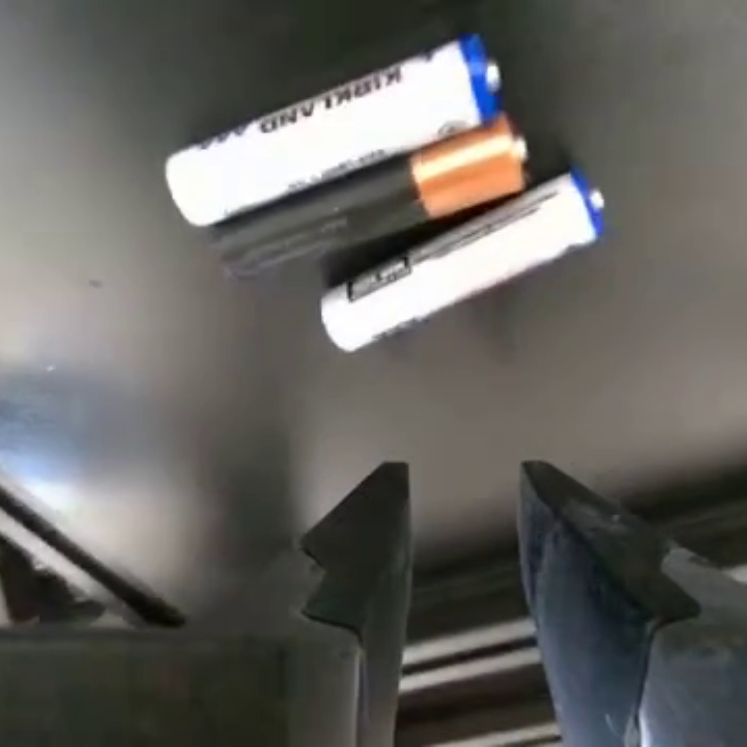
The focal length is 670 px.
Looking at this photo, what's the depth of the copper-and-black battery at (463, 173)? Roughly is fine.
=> 3in
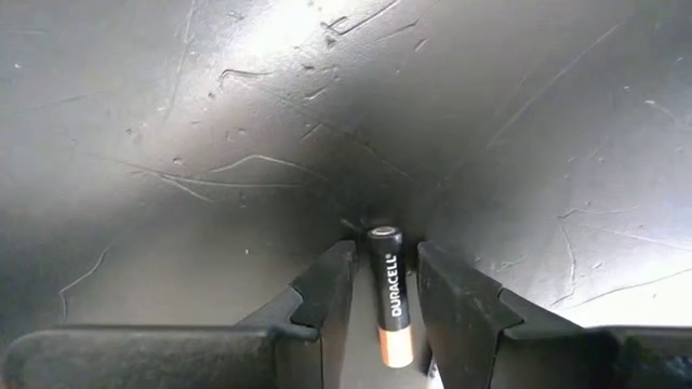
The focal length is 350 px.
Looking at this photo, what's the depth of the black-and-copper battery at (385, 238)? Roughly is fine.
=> 4in
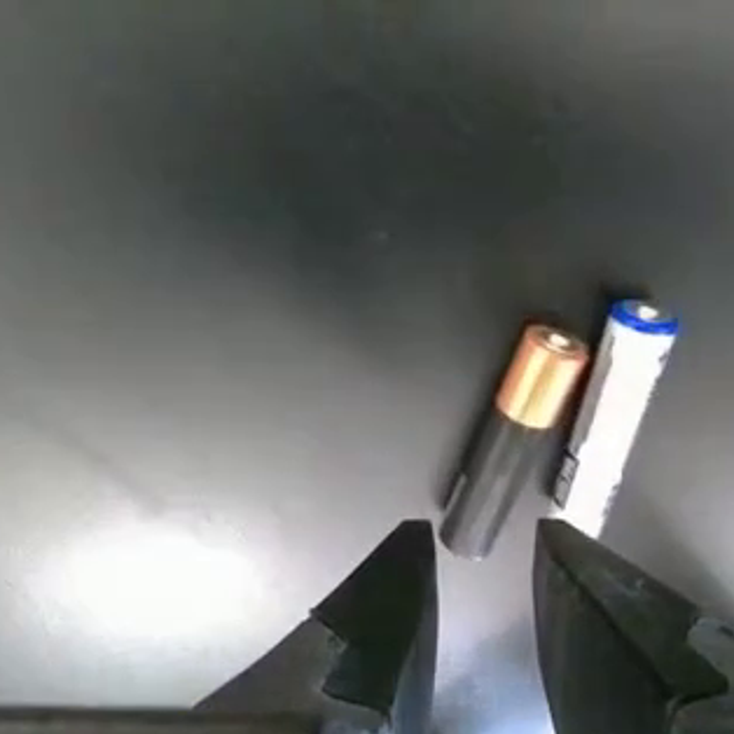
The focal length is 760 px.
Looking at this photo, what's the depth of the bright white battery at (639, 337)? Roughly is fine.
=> 4in
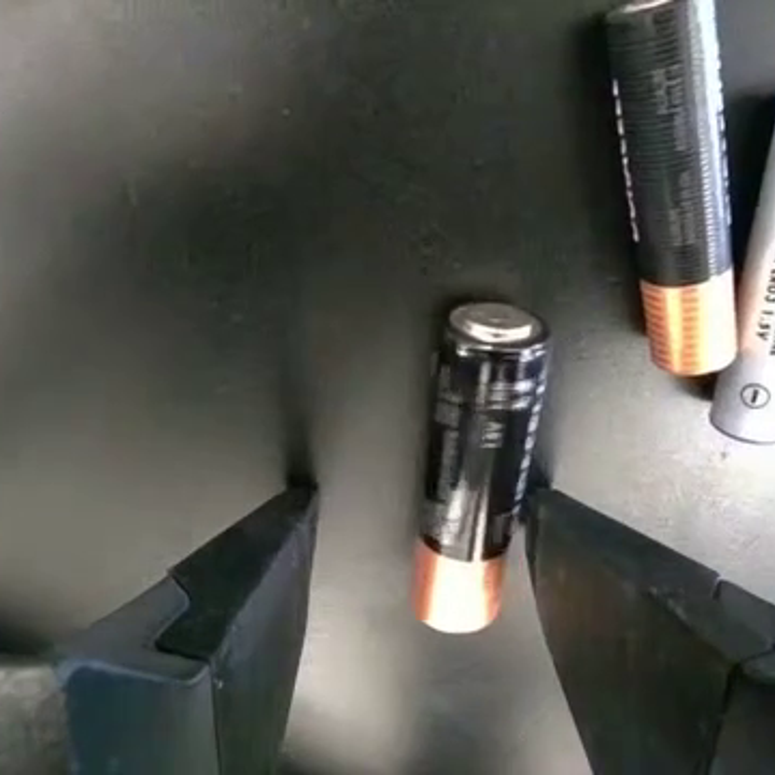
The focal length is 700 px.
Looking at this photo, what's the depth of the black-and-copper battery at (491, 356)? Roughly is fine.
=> 3in
